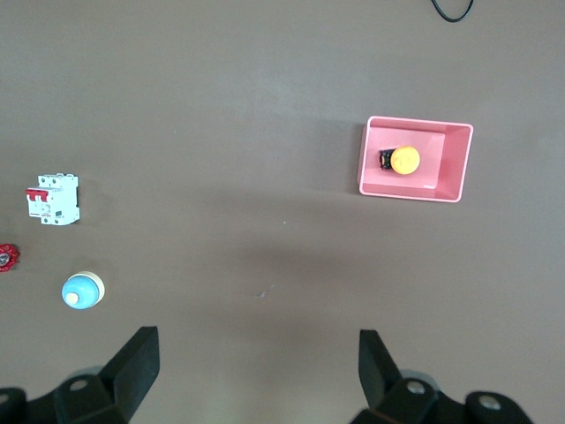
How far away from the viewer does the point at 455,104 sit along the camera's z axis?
20.58 inches

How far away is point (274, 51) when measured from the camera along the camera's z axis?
51.8 centimetres

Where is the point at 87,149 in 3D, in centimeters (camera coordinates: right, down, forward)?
(-32.5, -10.5, 56.0)

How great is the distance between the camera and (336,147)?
543mm

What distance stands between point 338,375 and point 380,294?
6.90 inches

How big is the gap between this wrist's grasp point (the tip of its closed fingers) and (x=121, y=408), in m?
0.067

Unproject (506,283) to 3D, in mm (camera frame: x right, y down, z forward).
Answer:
(378, 120, 578)

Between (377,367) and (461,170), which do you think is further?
(461,170)

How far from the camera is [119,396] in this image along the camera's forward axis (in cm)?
11.5

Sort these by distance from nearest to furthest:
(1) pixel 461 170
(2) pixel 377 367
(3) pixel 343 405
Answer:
(2) pixel 377 367 < (1) pixel 461 170 < (3) pixel 343 405

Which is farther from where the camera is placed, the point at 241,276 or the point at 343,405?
the point at 343,405

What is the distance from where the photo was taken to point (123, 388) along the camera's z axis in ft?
0.381

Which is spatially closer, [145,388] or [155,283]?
[145,388]

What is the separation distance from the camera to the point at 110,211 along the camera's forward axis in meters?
0.580

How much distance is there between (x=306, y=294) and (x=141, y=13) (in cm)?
52.0

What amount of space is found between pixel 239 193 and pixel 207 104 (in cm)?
15.0

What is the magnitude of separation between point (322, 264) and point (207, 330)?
0.242 metres

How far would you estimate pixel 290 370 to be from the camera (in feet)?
2.058

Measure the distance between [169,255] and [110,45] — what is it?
0.348 metres

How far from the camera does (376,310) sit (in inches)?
23.48

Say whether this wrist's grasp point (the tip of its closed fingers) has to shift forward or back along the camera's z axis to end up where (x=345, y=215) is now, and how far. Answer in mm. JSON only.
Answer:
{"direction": "forward", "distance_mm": 401}

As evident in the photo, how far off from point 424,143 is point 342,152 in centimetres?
12.8

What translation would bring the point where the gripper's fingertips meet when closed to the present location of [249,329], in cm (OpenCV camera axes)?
(-5.3, 14.8, 45.0)

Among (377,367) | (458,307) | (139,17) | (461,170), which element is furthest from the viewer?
(458,307)

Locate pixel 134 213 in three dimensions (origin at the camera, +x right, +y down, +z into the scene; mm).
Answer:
(-255, 0, 579)

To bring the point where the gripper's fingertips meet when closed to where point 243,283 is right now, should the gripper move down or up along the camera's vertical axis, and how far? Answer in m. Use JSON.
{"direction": "down", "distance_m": 0.063}

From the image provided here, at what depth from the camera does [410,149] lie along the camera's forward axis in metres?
0.461
